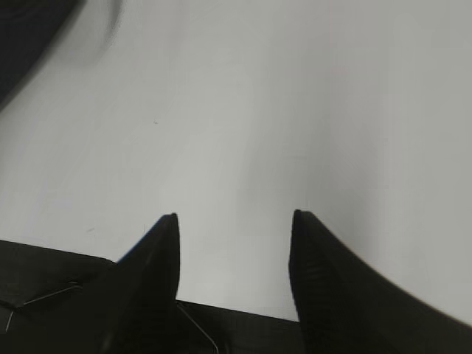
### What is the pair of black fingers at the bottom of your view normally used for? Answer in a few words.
Gripping and picking things up

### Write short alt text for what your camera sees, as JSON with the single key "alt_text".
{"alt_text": "Two black gripper fingers in front of a mostly bare, pale grey surface, with a dark object at the top left and a dark area along the bottom."}

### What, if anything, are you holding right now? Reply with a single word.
Nothing

### Compute the lateral displacement of the spot at (29,37) from the center of the fingertips.
20.2 cm to the left

